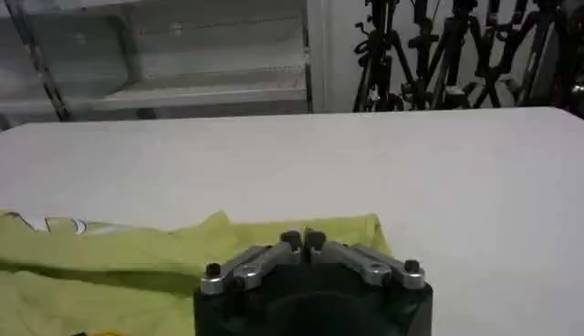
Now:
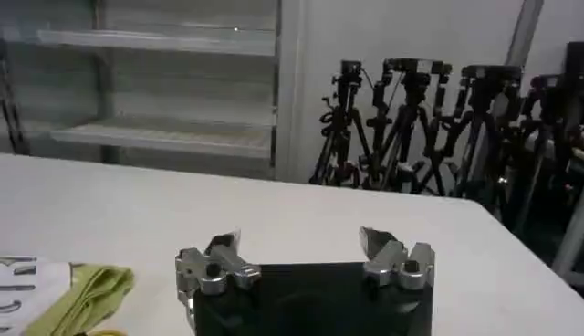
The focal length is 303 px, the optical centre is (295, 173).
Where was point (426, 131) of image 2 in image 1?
[478, 46]
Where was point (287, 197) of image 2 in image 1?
[334, 129]
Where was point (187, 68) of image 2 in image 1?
[207, 16]
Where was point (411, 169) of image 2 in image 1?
[462, 92]
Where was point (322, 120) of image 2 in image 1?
[357, 50]
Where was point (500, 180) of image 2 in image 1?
[576, 88]
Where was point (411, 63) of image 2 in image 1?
out of view
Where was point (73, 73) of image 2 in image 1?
[98, 40]
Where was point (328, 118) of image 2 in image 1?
[364, 47]
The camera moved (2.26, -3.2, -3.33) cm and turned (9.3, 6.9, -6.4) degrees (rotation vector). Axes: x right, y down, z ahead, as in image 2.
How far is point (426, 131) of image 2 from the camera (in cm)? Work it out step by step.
Same point in image 1: (478, 46)
Lens distortion: small
Corrected for the turn = (478, 46) rotated by (-9.3, -6.9, 6.4) degrees = (433, 123)
Disparity in y = 123 - 131 = -8 px, too small to triangulate
Estimated depth ≈ 125.5 cm
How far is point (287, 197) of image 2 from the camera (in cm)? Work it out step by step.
Same point in image 1: (334, 129)
Lens distortion: small
Corrected for the turn = (334, 129) rotated by (-9.3, -6.9, 6.4) degrees = (299, 181)
Disparity in y = 181 - 197 = -16 px
Pixels from centre = 181 - 173 = 8 px
Depth = (focal length · move down - pixels from centre · move ahead) / disparity = (303 · (-3.2) - 8 · (-3.33)) / (-16) = (-969.6 - (-26.64)) / (-16) = -942.96 / (-16) = 58.9 cm
